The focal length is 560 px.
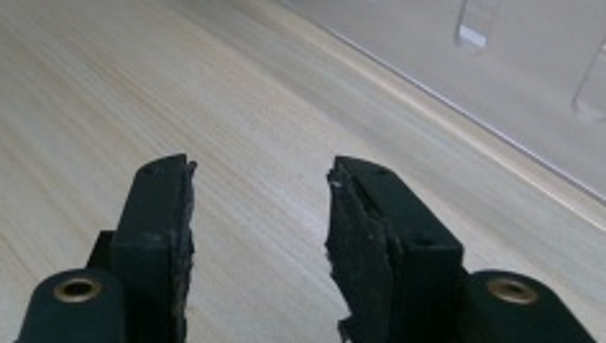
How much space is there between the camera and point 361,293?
91mm

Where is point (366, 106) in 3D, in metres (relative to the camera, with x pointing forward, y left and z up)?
(0.207, -0.022, 0.024)

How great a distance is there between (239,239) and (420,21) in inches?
3.66

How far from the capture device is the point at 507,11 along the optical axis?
167mm

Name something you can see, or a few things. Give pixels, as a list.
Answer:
- clear box [489, 1]

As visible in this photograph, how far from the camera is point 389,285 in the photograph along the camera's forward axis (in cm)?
8.0

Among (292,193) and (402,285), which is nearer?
(402,285)

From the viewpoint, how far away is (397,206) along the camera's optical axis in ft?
0.293

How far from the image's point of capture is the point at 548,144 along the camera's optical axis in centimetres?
18.9

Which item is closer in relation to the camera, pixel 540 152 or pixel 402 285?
pixel 402 285

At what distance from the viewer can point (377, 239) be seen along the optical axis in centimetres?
8.5

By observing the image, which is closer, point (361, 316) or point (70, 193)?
point (361, 316)

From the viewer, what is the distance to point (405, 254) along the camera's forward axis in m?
0.078

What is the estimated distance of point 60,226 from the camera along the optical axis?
17.1 cm

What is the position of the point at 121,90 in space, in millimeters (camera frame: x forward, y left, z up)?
(205, 70, 31)

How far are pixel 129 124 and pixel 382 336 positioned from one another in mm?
142

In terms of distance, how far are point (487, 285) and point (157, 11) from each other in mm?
194

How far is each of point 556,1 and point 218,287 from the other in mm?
120
